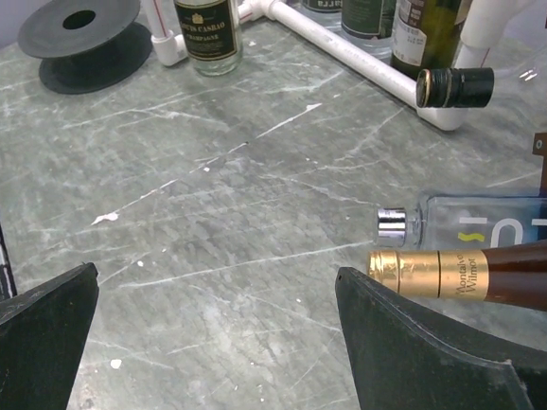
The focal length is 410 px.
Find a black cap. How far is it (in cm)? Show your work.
Pixel: (451, 87)
Edge pixels: (455, 68), (455, 107)
Apparent span = 107 − 68 = 39 px
True span ≈ 2.8 cm
Depth = focal length × true span ÷ apparent span = 410 × 2.8 ÷ 39 = 29.4 cm
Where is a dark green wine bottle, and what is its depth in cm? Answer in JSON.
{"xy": [430, 19], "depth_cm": 44.9}
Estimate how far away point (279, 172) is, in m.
0.48
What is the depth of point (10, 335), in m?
0.09
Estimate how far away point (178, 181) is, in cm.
50.1
